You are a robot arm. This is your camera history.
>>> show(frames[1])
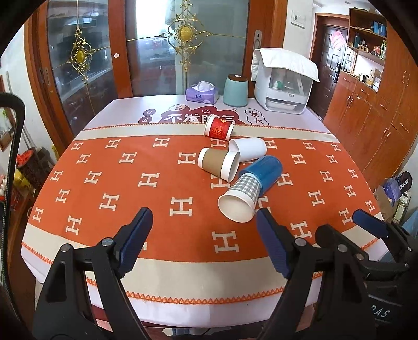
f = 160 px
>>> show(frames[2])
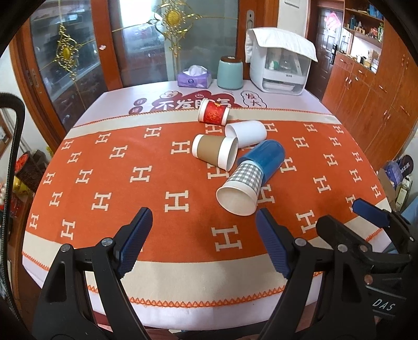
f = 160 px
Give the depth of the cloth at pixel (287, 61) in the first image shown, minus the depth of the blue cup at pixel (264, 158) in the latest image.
207 mm.
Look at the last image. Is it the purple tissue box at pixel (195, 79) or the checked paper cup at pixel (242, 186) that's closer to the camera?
The checked paper cup.
